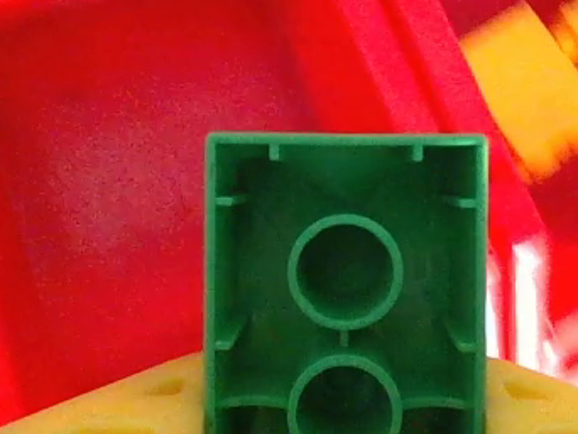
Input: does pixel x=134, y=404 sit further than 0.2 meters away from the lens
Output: no
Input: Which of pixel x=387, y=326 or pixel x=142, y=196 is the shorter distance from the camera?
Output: pixel x=387, y=326
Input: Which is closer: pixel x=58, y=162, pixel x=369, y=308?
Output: pixel x=369, y=308
